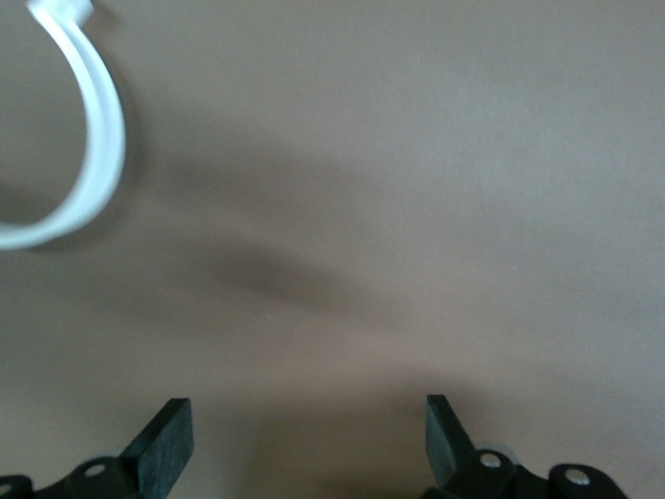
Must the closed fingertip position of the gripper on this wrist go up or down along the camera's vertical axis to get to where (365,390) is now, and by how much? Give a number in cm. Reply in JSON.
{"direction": "down", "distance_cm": 4.1}

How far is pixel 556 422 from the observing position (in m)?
0.31

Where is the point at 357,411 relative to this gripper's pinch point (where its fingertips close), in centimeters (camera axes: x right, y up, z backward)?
(2.7, -5.9, -14.5)

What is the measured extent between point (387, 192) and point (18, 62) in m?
0.24

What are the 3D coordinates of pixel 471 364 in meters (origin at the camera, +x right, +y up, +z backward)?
(0.100, -0.081, -0.296)

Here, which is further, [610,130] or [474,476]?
[610,130]

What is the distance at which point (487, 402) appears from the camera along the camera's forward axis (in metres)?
0.30

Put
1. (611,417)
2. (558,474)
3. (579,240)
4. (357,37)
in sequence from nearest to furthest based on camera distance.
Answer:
(558,474), (357,37), (579,240), (611,417)

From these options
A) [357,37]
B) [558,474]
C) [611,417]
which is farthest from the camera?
[611,417]

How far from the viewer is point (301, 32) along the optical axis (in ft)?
0.78

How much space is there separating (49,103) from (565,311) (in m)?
0.37

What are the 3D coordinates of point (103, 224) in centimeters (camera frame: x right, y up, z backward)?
(-15.8, 2.0, -27.2)

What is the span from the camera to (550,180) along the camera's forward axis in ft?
0.85

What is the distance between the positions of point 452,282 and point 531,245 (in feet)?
0.19

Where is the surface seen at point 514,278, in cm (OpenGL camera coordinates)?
(12.4, -1.7, -27.7)

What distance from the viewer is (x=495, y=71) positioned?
0.24 m

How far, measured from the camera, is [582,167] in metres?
0.26

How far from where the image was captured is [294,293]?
283 millimetres

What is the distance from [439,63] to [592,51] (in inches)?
3.57

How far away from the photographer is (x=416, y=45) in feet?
0.78

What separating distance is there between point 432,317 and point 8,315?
30.9cm

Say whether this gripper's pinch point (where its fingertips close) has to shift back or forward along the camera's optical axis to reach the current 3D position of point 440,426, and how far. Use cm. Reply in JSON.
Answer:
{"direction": "back", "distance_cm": 3.8}

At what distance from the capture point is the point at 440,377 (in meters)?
0.30

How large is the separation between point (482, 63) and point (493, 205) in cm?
8.7

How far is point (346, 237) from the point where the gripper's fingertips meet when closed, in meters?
0.13

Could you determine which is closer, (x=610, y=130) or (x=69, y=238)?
(x=610, y=130)

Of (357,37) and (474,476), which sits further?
(357,37)
